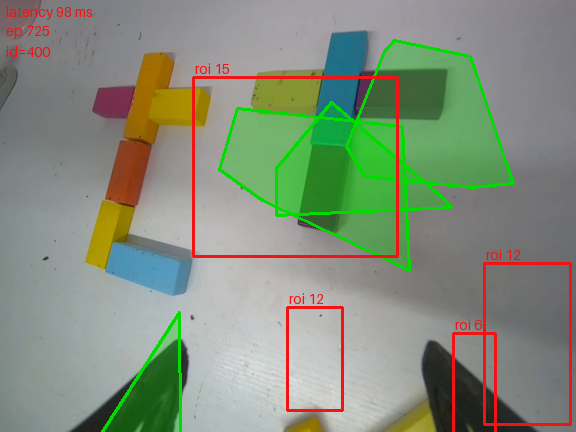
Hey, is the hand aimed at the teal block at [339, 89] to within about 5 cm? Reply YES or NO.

NO

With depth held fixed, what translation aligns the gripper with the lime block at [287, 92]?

The move is 1.1 cm to the left and 7.6 cm up.

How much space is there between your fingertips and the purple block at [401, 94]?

Roughly 17.0 cm.

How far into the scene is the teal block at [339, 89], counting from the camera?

Close to 19.6 cm.

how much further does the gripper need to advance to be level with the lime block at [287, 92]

16.4 cm from the fingertips.

